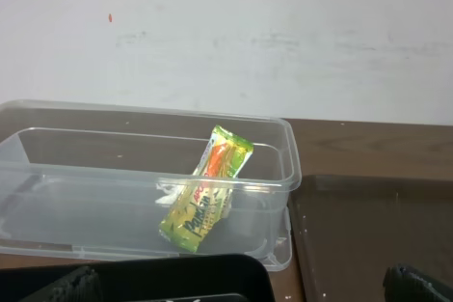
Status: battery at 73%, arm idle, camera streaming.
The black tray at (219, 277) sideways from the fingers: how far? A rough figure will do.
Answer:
Left: 2 cm.
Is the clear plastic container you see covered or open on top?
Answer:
It is open on top.
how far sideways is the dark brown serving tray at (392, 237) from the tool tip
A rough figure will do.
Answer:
Right: 17 cm.
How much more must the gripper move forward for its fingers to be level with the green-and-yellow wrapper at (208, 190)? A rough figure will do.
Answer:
16 cm.
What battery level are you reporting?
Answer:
73%
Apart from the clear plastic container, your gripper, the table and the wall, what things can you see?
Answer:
A green-and-yellow packet, a brown tray and a black tray
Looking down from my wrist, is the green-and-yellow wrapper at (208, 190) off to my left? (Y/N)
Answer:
Y.
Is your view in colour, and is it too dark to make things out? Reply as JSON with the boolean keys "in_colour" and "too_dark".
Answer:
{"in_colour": true, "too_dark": false}
